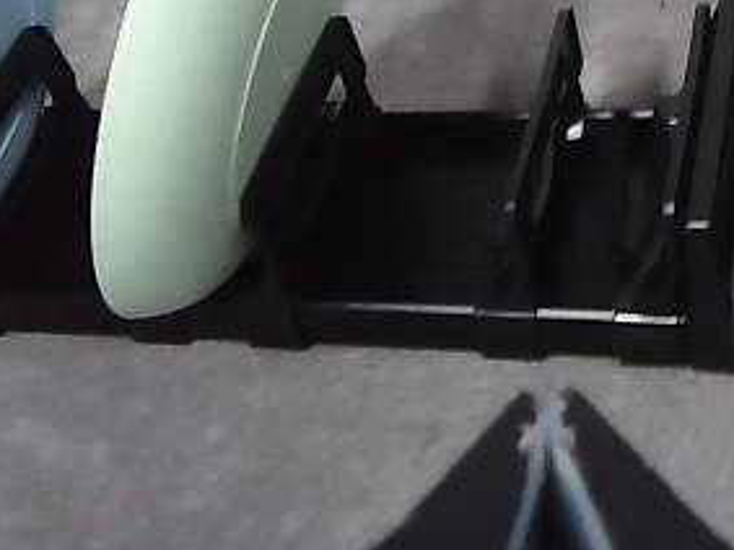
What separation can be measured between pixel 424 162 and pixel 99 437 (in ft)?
0.54

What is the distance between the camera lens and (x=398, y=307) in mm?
434

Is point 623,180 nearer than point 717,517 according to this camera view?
No

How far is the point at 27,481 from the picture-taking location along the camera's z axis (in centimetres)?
46.7

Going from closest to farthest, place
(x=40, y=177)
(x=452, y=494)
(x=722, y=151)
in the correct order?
1. (x=452, y=494)
2. (x=722, y=151)
3. (x=40, y=177)

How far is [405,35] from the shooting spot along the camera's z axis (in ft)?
1.86

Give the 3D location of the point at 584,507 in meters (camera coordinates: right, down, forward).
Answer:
(0.019, 0.020, 0.101)

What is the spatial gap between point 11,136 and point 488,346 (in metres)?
0.23

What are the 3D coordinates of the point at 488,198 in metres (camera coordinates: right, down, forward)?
(0.049, -0.031, 0.471)

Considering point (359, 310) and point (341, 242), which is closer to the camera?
point (359, 310)

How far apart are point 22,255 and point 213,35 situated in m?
0.21

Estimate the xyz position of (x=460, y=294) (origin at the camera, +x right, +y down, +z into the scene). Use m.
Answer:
(0.035, 0.008, 0.443)

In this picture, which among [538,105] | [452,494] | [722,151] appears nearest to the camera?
[452,494]

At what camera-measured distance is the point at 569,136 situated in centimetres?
47.1

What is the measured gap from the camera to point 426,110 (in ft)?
1.74

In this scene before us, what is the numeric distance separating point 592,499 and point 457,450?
0.31 meters

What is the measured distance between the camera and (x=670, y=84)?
0.49 meters

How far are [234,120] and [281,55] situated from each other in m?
0.05

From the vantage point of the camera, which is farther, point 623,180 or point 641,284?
point 623,180

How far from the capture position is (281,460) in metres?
0.43

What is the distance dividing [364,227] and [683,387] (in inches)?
5.95

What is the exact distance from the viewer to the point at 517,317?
16.25 inches

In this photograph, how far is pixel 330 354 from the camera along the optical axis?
45.8 cm
